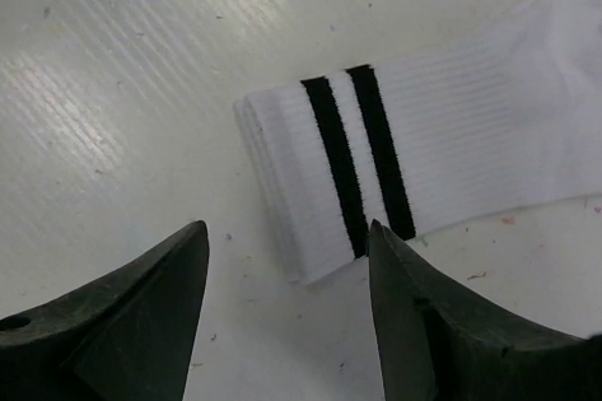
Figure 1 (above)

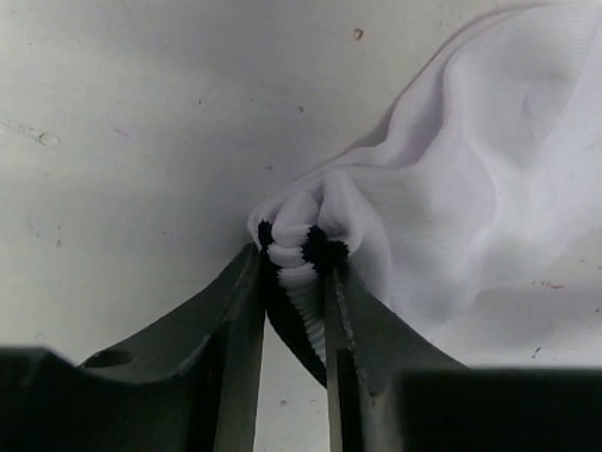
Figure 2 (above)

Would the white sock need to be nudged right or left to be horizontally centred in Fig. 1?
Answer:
Left.
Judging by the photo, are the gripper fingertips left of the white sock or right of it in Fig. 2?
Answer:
Left.
